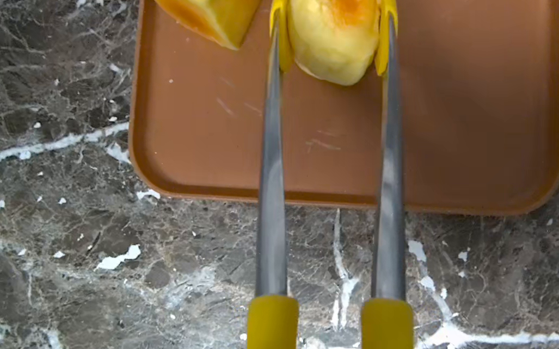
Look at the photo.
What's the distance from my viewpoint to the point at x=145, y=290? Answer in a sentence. In camera coordinates, the point at x=145, y=290 has a depth of 25.0 cm.
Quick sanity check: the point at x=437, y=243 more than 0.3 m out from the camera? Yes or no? no
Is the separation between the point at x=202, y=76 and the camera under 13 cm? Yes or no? no
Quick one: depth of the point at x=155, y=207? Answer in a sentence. Relative to the camera, the point at x=155, y=207 sits at a depth of 25.5 cm.
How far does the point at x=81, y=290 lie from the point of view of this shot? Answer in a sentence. The camera is separated from the point at x=81, y=290 by 25.8 cm.
